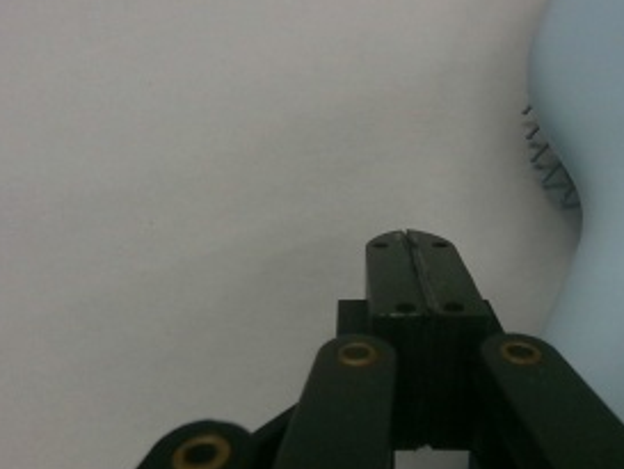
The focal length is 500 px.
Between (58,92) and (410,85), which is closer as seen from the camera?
(410,85)

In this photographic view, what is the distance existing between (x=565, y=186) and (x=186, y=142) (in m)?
0.117

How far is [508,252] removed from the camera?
0.131m

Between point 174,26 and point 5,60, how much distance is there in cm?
6.4

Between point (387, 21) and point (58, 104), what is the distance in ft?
0.384

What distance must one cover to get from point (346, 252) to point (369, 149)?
0.034m

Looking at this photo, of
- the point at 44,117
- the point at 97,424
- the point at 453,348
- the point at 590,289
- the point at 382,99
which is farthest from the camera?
the point at 44,117

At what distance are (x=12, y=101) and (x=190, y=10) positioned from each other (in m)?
0.070

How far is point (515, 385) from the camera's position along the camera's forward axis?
0.206 feet

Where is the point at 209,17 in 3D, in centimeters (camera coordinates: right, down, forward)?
(-3.7, -7.9, 18.5)

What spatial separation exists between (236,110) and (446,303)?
0.111 meters

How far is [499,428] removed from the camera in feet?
0.207

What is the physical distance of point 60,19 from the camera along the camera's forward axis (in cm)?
19.7

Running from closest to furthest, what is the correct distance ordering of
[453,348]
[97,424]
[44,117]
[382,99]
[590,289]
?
1. [453,348]
2. [590,289]
3. [97,424]
4. [382,99]
5. [44,117]

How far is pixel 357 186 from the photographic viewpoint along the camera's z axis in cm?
14.7

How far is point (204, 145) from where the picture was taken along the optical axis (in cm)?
16.3

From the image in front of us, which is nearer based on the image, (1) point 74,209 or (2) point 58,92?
(1) point 74,209

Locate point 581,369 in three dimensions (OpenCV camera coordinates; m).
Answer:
(0.049, 0.024, 0.084)

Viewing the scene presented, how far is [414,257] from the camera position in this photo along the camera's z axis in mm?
98

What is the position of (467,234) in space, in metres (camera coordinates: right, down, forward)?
(0.044, 0.000, 0.135)

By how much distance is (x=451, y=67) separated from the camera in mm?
158

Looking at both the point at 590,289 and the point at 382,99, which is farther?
the point at 382,99

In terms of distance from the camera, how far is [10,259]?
160 mm
